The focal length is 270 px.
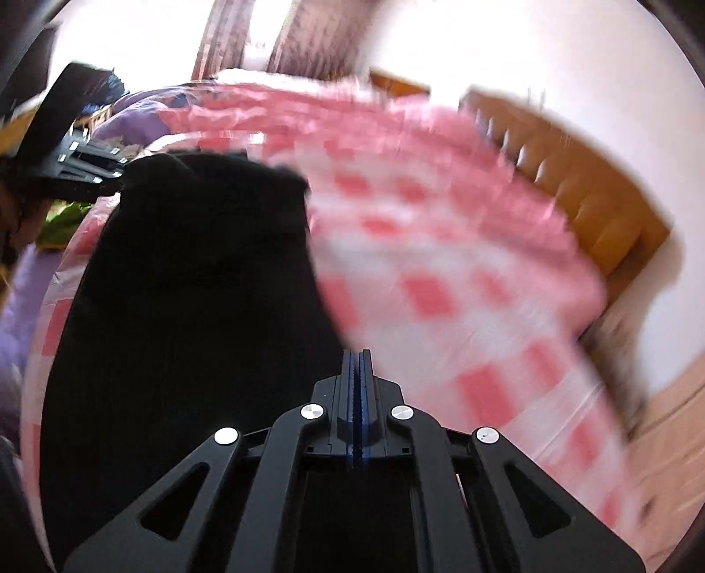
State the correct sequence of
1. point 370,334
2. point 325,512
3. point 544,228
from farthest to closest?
1. point 544,228
2. point 370,334
3. point 325,512

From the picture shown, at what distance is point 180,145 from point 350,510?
1.617 feet

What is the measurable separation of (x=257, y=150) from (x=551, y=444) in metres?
0.536

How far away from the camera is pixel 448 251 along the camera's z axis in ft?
1.113

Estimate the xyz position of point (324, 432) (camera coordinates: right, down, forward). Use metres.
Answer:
(-0.009, 0.042, 0.074)

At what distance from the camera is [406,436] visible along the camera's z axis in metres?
0.070

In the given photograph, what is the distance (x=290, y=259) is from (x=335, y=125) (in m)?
0.699

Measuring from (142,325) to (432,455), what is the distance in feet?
0.586

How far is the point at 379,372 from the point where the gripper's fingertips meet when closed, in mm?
65

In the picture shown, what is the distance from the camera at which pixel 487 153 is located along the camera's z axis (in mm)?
1154

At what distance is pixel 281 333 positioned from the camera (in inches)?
6.91

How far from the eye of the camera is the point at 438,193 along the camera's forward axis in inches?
18.49

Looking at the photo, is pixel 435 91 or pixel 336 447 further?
pixel 435 91

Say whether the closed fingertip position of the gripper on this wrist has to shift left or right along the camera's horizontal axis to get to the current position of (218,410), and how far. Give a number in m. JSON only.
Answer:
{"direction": "left", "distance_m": 0.078}

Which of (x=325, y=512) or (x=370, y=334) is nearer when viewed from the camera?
(x=325, y=512)

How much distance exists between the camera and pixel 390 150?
1.999 feet

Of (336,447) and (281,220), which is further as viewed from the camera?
(281,220)

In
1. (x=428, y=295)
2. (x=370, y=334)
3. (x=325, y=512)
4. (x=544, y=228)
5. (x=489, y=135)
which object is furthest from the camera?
(x=489, y=135)

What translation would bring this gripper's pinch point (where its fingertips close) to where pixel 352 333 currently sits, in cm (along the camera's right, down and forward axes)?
(-0.3, -0.6, 7.6)

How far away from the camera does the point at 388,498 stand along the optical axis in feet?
0.395

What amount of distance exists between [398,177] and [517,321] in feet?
1.035

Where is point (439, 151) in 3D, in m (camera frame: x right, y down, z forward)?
(0.348, -0.580, 0.972)

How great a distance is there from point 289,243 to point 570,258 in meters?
1.168

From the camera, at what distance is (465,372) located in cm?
21.1

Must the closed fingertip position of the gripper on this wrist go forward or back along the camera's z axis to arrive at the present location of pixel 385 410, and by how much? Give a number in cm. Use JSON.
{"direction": "back", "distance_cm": 4.7}

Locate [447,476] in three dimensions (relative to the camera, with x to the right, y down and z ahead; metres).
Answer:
(0.021, 0.042, 0.050)

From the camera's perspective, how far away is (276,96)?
2.453ft
